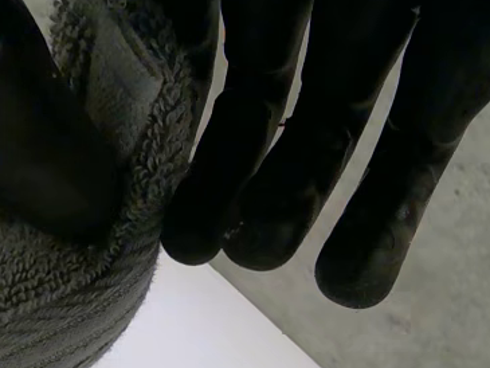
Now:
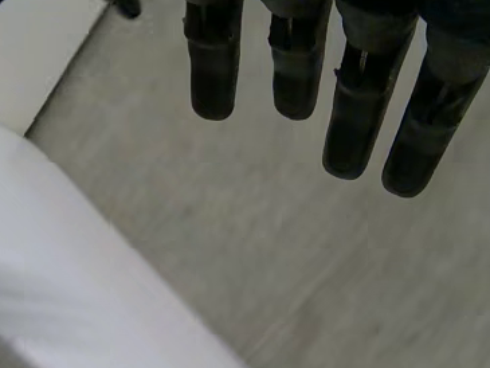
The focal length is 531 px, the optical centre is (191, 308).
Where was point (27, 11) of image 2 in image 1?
out of view
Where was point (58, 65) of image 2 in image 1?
out of view
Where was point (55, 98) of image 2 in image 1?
out of view
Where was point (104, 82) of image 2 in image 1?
out of view
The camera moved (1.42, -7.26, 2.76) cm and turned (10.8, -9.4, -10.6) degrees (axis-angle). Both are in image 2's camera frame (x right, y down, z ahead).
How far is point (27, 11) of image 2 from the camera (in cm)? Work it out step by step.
Match in image 1: out of view, so can't triangulate
Depth by eye ≈ 83.6 cm
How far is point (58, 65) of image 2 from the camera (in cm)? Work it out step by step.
Match in image 1: out of view, so can't triangulate
Depth by eye ≈ 90.0 cm
